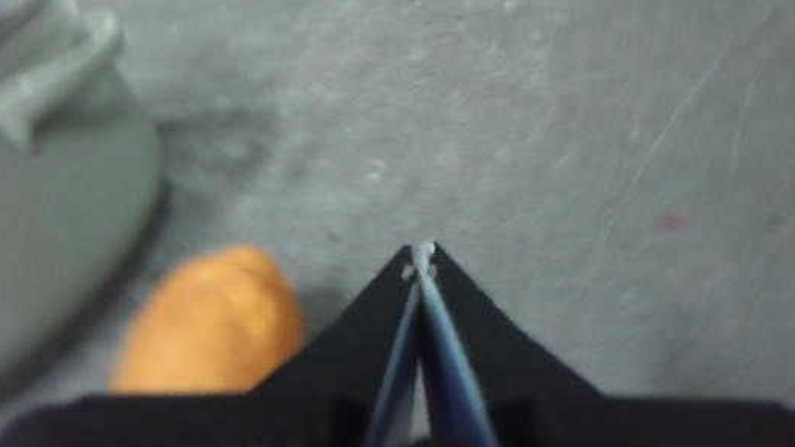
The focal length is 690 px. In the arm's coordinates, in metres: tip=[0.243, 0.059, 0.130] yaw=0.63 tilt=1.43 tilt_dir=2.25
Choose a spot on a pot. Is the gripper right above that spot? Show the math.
Pot: pixel (12, 208)
Where the gripper would land: below the picture
Gap right in the picture ≈ -0.189 m
Gap up in the picture ≈ 0.133 m
Picture right, in the arm's axes = (cos(yaw), sin(yaw)) = (cos(0.63), sin(0.63)) = (0.808, 0.589)
Picture up, in the arm's axes = (-sin(yaw), cos(yaw)) = (-0.589, 0.808)
Move = gap right · picture right + gap up · picture up = -0.189 · (0.808, 0.589) + 0.133 · (-0.589, 0.808) = (-0.231, -0.004) m
Target = tip + move = (0.243, 0.059) + (-0.231, -0.004) = (0.012, 0.055) m
Distance to move = √((-0.231)² + (-0.004)²) = 0.231 m
Lined up (within 0.02 m)? 0.231 ≥ 0.02, so no
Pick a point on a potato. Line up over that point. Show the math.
Potato: pixel (212, 325)
Where the gripper would land: below the picture
Gap right in the picture ≈ -0.087 m
Gap up in the picture ≈ 0.060 m
Picture right, in the arm's axes = (cos(yaw), sin(yaw)) = (cos(0.63), sin(0.63)) = (0.808, 0.589)
Picture up, in the arm's axes = (-sin(yaw), cos(yaw)) = (-0.589, 0.808)
Move = gap right · picture right + gap up · picture up = -0.087 · (0.808, 0.589) + 0.060 · (-0.589, 0.808) = (-0.106, -0.003) m
Target = tip + move = (0.243, 0.059) + (-0.106, -0.003) = (0.137, 0.056) m
Distance to move = √((-0.106)² + (-0.003)²) = 0.106 m
Already lined up (within 0.02 m)? 0.106 ≥ 0.02, so no
